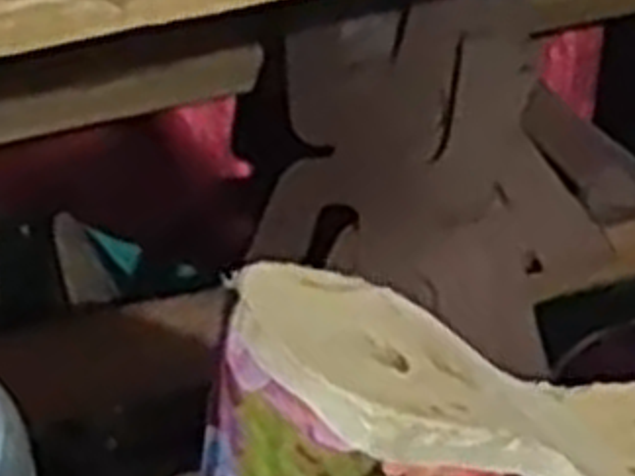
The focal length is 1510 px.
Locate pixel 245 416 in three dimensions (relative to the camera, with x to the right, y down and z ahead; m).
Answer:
(-0.015, 0.038, 0.324)

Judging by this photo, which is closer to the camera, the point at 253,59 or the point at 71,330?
the point at 71,330

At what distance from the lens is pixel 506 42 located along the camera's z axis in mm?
734

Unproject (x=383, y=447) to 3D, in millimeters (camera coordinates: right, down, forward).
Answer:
(14, 43, 311)

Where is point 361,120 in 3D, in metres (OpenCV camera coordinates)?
(0.021, -0.056, 0.722)

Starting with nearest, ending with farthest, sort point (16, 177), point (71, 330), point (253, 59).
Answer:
point (71, 330) < point (253, 59) < point (16, 177)

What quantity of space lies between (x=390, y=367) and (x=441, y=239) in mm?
360

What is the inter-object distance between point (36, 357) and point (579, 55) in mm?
447

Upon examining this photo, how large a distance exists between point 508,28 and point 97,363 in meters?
0.26

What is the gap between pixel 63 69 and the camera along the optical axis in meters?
0.76

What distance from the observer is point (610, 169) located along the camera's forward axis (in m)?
0.74

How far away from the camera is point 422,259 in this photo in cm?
69.1

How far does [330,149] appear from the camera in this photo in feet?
2.38

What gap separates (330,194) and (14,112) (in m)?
0.17

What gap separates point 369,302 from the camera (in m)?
0.36

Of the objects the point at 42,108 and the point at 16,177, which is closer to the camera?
the point at 42,108

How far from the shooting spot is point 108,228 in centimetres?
97.2

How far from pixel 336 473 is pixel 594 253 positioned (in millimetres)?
422

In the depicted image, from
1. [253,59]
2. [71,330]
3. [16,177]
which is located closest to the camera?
[71,330]

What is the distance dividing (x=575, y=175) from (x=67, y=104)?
25.7 cm

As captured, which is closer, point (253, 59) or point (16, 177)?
point (253, 59)

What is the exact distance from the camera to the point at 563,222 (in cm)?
71.0

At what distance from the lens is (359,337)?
1.118 feet
